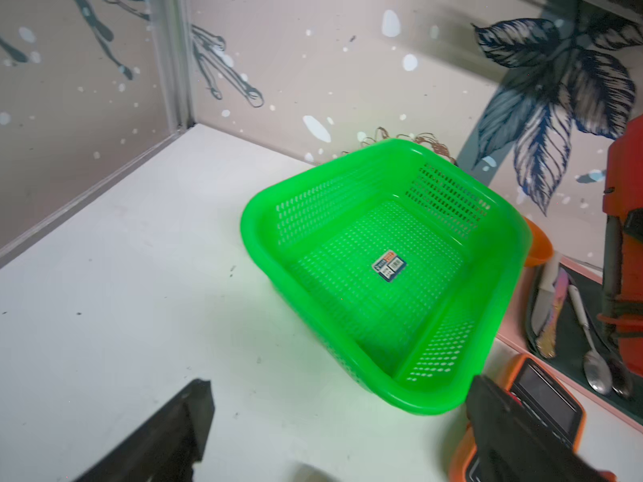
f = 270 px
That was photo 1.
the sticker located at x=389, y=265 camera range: 15.9 in
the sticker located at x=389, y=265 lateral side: right
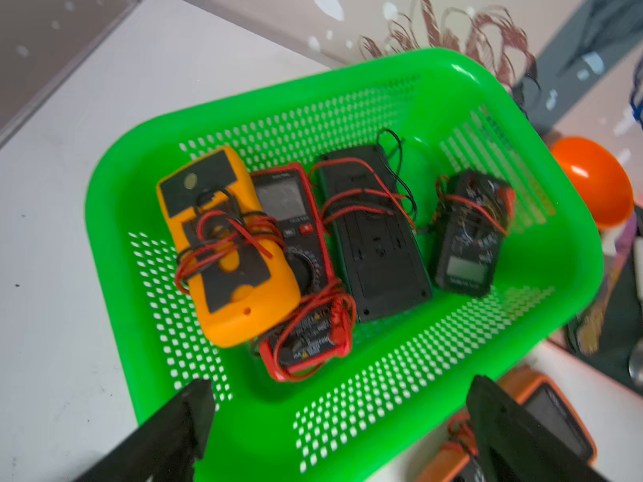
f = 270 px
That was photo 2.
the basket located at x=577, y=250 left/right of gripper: right
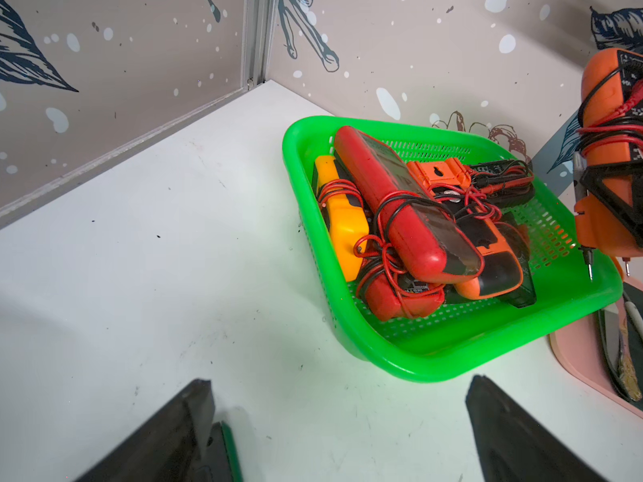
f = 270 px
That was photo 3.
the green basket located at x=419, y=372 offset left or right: right: 1.9 in
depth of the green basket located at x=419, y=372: 6.5 in
